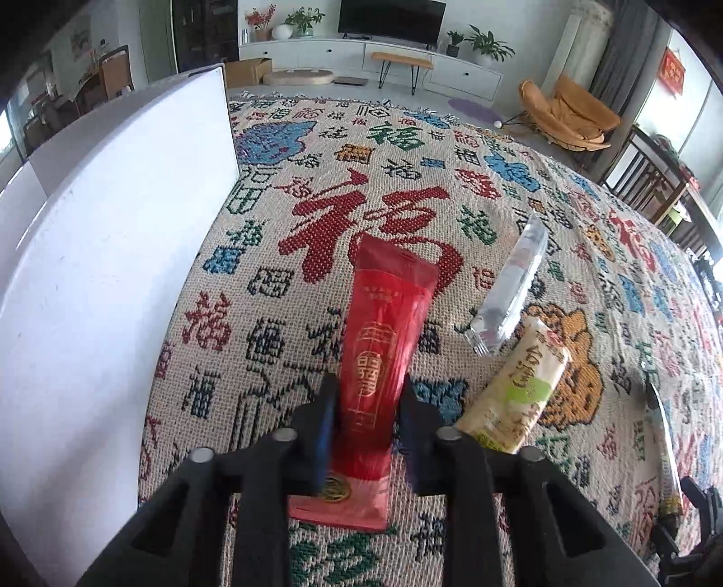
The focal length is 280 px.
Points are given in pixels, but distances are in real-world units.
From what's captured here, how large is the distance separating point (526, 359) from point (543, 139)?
88.18 inches

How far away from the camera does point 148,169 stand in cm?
8.7

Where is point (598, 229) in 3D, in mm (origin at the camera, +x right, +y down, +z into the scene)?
(283, -98, 240)

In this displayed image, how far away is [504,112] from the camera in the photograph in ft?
5.889

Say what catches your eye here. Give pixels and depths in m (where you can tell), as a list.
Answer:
- red pack (384, 343): 0.107 m
- cloth (520, 235)

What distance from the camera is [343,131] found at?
25.1 centimetres

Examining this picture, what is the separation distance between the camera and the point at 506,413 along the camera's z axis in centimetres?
11.6

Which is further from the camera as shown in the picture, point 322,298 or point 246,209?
point 246,209

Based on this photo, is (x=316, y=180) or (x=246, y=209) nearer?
(x=246, y=209)

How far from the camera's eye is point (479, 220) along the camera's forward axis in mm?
202

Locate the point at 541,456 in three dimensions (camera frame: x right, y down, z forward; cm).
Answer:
(5.2, 4.3, 6.2)

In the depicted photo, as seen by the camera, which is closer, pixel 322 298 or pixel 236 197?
pixel 322 298

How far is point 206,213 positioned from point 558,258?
277mm

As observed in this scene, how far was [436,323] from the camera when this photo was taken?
15.1 cm

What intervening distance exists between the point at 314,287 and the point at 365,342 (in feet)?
0.197

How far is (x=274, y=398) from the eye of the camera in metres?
0.122

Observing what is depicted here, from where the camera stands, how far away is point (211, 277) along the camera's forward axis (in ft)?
0.487

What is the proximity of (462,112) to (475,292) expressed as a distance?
2193mm
